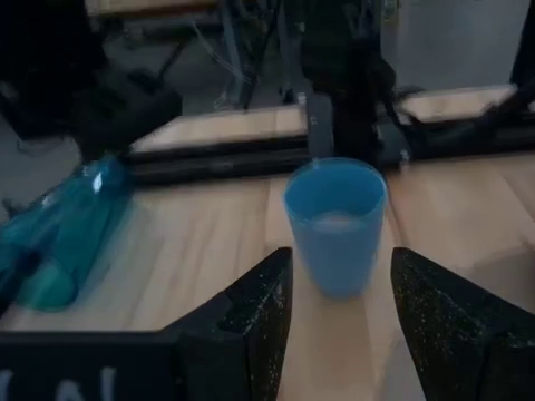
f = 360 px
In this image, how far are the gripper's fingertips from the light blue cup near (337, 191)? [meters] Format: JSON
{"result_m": 0.185}
